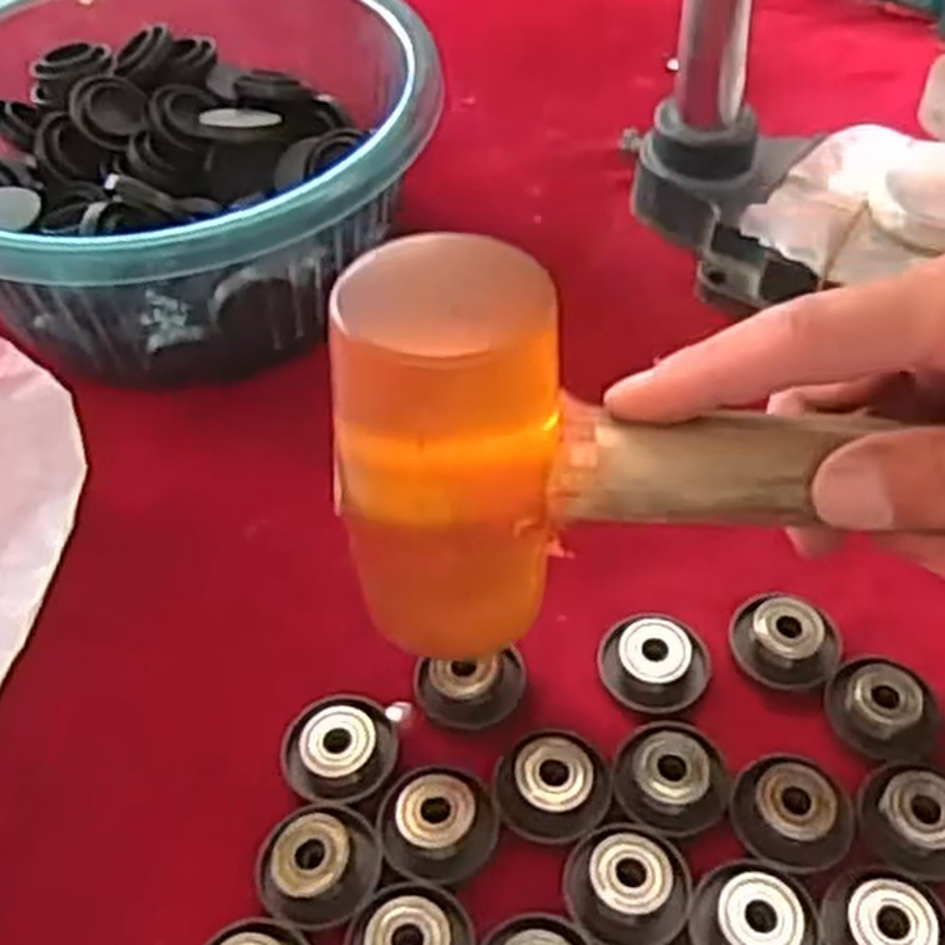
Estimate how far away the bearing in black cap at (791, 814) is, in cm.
30.6
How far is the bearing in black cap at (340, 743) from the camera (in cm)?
32.5
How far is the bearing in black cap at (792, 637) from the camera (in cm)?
34.2
